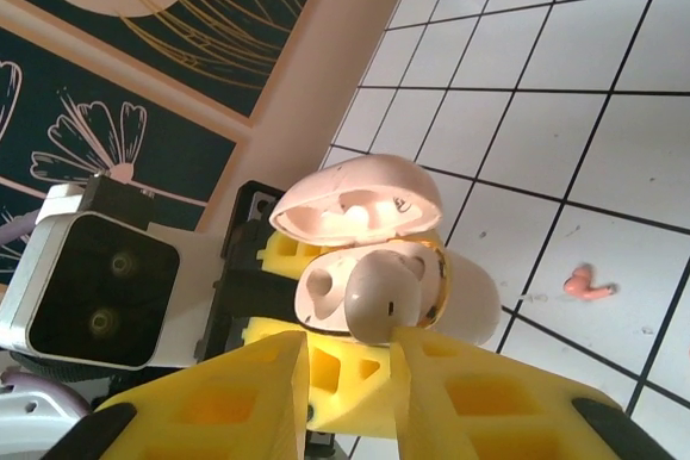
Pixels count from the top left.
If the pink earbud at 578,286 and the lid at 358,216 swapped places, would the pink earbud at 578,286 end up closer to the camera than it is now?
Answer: Yes
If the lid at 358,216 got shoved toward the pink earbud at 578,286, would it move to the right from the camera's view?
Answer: Yes
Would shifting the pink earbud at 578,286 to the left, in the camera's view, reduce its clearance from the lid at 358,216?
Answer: Yes
